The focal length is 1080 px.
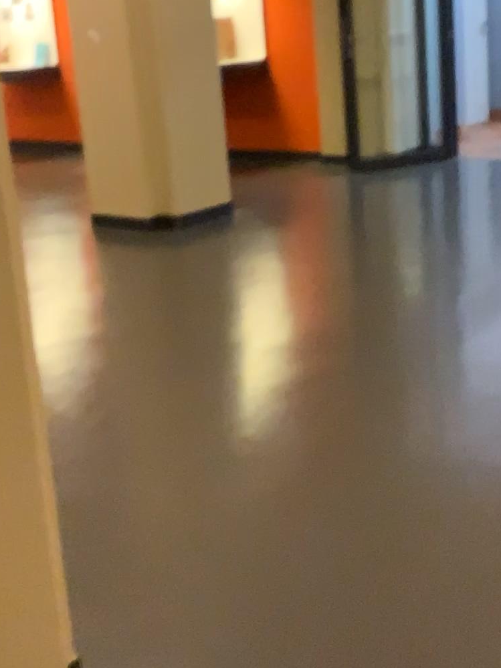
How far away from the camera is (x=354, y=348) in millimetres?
4415

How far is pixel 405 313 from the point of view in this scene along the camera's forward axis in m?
4.83

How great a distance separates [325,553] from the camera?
2838 mm

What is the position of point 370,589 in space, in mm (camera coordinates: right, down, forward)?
(290, 614, 2657)

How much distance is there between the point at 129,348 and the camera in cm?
460

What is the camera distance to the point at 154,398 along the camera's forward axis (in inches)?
158

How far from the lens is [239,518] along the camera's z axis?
10.1 feet

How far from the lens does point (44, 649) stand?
6.77 ft

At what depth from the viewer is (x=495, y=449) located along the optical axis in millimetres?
3393

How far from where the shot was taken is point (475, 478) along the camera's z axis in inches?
126
